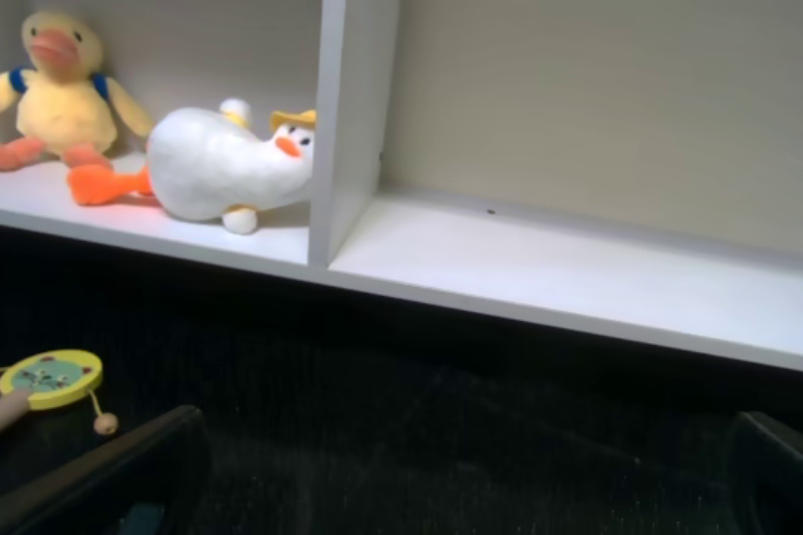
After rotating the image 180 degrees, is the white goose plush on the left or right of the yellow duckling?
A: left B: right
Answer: A
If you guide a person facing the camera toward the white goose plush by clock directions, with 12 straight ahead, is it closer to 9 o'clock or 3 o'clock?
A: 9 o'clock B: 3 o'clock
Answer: B
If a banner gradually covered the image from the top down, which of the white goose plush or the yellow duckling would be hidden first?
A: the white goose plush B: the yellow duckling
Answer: B
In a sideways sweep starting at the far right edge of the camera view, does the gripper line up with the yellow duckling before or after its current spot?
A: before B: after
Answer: B
